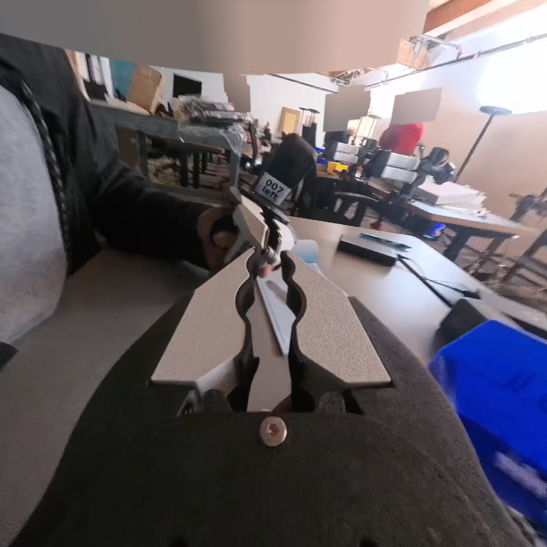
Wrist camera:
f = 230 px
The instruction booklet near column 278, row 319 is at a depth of 293 mm.
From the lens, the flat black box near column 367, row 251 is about 506 mm away.
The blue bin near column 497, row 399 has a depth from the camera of 211 mm.
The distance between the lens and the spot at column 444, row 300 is 434 mm.
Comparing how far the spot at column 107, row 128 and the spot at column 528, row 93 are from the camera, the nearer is the spot at column 107, row 128.
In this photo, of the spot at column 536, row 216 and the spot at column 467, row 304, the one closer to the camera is the spot at column 467, row 304.
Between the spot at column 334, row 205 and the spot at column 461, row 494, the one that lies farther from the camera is the spot at column 334, row 205.
